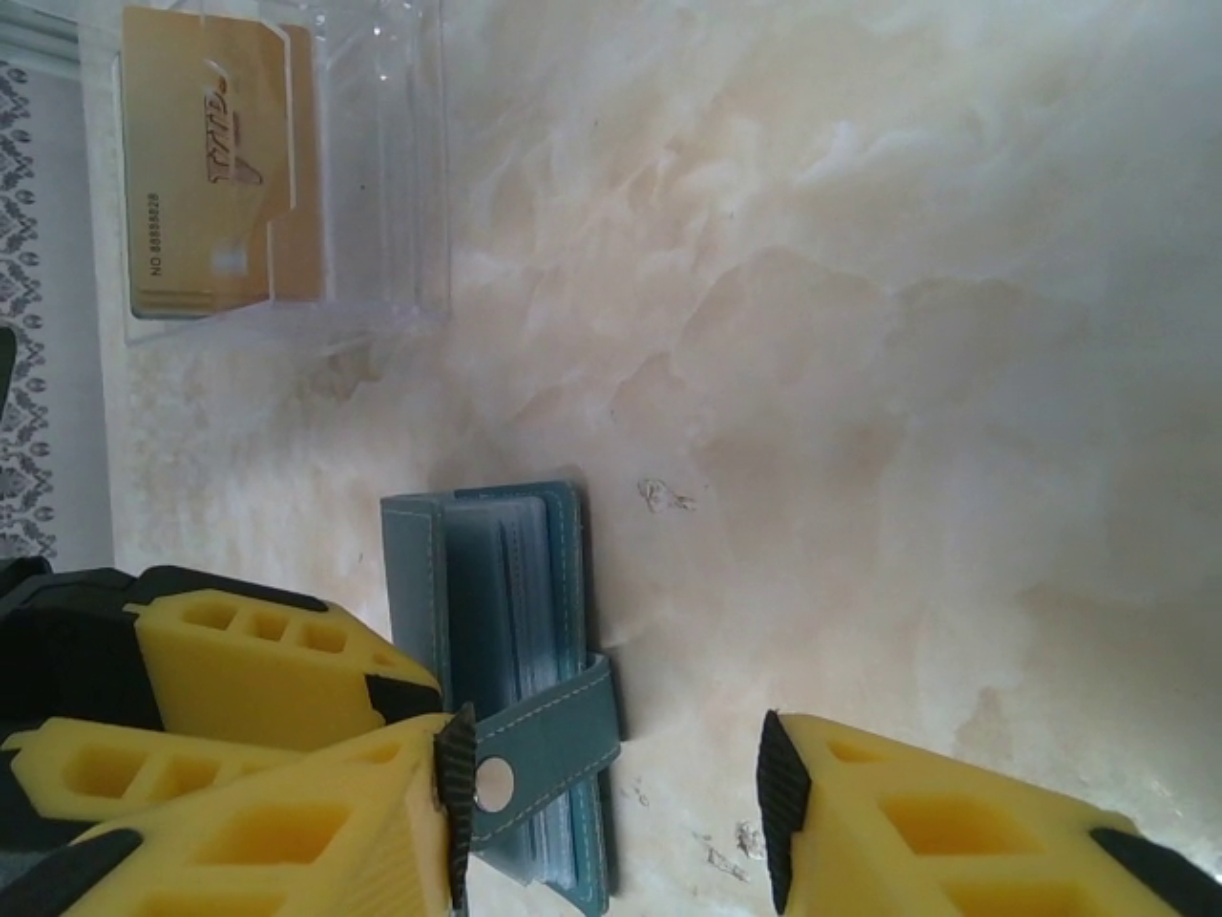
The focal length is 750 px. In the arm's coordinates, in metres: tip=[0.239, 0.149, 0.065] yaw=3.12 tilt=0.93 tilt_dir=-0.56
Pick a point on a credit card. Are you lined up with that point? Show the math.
Credit card: at (216, 163)
Where the gripper would land, going straight down: (856, 662)
Error right in the image ≈ -0.196 m
Error up in the image ≈ 0.130 m
Image right, in the arm's axes = (cos(yaw), sin(yaw)) = (cos(3.12), sin(3.12)) = (-1.000, 0.022)
Image up, in the arm's axes = (-sin(yaw), cos(yaw)) = (-0.022, -1.000)
Move = error right × image right + error up × image up = -0.196 × (-1.000, 0.022) + 0.130 × (-0.022, -1.000) = (0.193, -0.134) m
Target = tip + move = (0.239, 0.149) + (0.193, -0.134) = (0.432, 0.015) m
Length of the move = √(0.193² + (-0.134)²) = 0.235 m
Lined up (within 0.02 m)? 0.235 ≥ 0.02, so no
